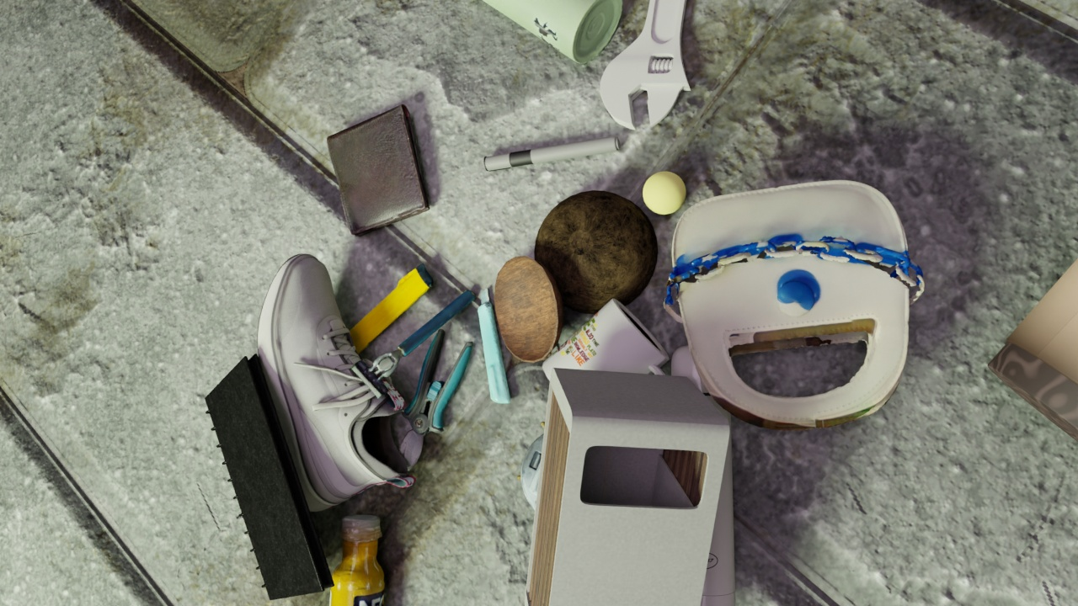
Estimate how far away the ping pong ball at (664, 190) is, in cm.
72.5
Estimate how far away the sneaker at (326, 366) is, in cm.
77.9
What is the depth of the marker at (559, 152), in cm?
78.1
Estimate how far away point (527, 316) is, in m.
0.73
